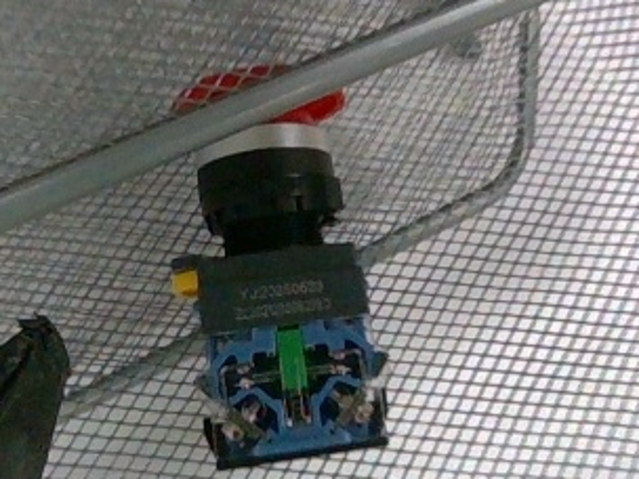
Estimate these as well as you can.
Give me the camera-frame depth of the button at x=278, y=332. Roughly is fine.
167 millimetres
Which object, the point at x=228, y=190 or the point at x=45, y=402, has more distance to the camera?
The point at x=228, y=190
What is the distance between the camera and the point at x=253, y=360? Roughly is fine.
167 millimetres
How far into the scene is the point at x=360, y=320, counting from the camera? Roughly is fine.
167 millimetres
